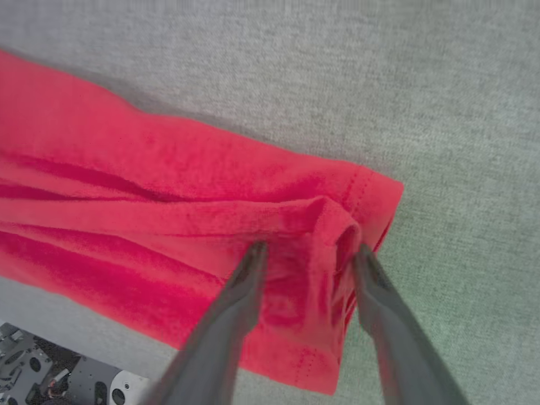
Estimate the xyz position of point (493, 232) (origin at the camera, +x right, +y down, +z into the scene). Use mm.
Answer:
(84, 12, 95)

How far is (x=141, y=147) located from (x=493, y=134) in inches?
5.44

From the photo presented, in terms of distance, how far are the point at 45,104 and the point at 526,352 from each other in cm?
23.0

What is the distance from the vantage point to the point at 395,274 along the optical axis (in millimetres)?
106

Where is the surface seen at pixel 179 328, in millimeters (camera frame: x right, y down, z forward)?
(-41, 58, 132)

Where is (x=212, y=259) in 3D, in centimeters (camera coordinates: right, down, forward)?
(-2.3, 2.4, 11.9)

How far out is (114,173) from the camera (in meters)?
0.128

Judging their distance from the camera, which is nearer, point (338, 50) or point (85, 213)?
point (338, 50)

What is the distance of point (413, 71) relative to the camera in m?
0.097

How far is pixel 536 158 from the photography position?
0.293 ft

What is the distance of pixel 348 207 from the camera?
102mm

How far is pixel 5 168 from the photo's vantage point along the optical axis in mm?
143

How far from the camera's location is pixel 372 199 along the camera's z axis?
0.100 meters

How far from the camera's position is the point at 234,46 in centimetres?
11.3

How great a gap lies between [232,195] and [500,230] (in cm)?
10.5

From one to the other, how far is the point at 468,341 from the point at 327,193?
81 mm

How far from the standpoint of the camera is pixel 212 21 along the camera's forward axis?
4.51 inches

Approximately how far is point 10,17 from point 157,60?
0.084 meters

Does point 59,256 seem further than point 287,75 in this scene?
Yes

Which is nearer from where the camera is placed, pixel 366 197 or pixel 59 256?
pixel 366 197

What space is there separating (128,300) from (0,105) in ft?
0.364
